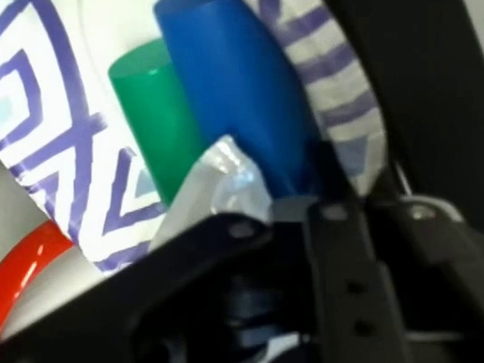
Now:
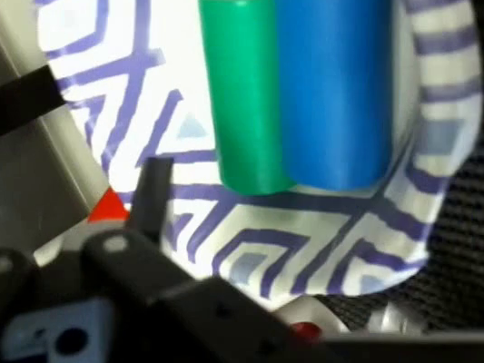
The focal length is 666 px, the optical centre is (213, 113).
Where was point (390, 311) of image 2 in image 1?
out of view
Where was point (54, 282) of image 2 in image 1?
on the gripper
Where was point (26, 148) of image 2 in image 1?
out of view
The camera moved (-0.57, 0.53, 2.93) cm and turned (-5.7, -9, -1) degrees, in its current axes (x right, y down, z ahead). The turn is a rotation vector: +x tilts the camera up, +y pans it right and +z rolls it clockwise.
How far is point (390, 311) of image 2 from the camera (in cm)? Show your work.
Same point in image 1: out of view, so can't triangulate
Depth by eye ≈ 26.4 cm
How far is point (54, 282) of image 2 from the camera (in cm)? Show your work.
Same point in image 1: it moves with the camera, so can't triangulate
Depth by eye ≈ 11.4 cm
